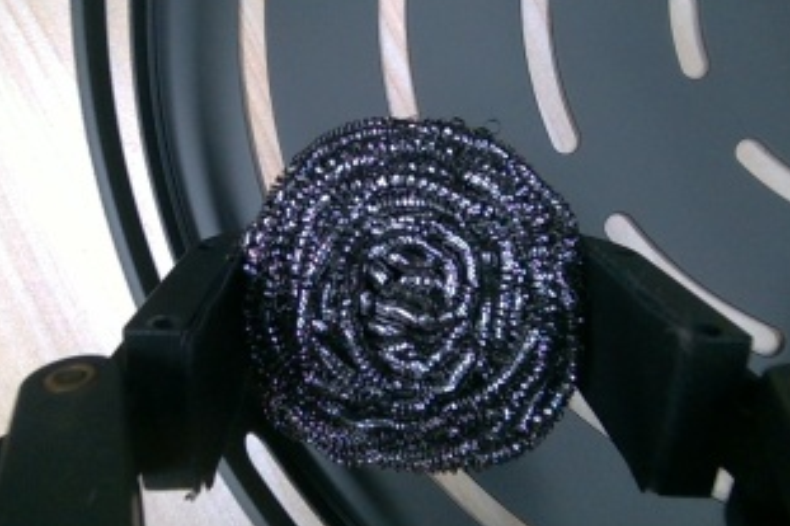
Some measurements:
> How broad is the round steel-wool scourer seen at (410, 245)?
Roughly 4.6 centimetres.
